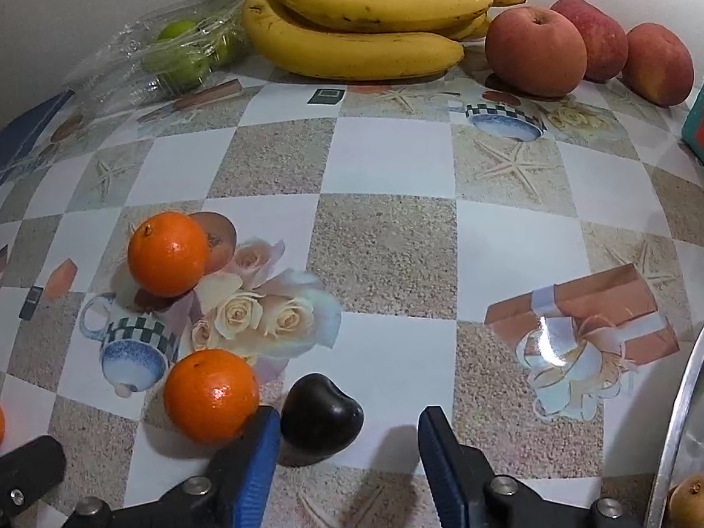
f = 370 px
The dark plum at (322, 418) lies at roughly 118 mm from the camera.
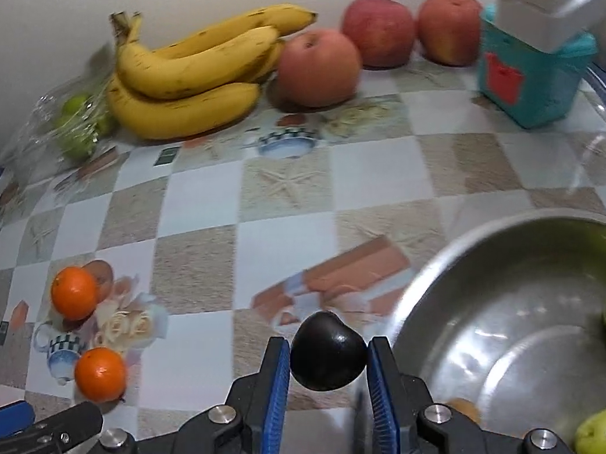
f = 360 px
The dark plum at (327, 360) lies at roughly 118 mm from the camera.
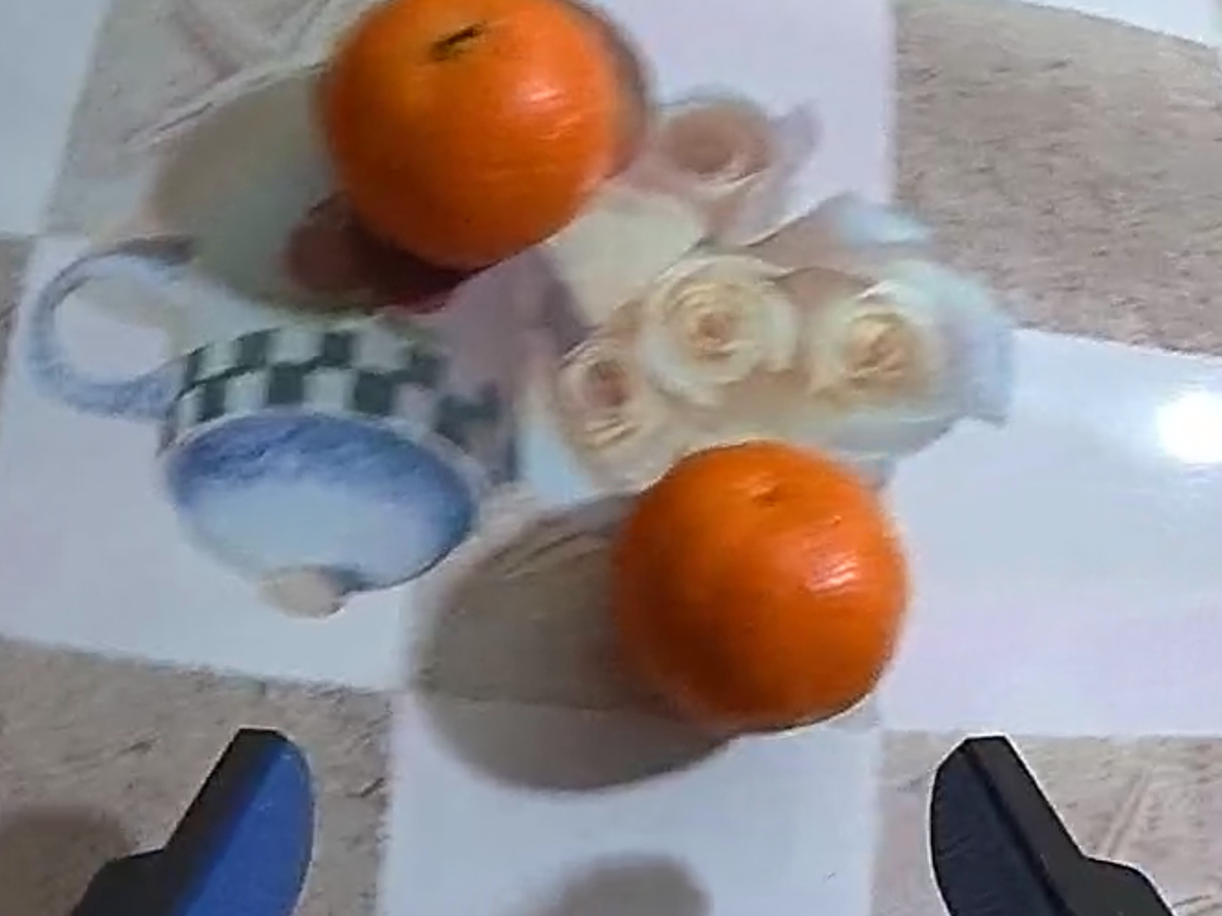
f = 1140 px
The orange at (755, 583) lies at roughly 126 mm from the camera.
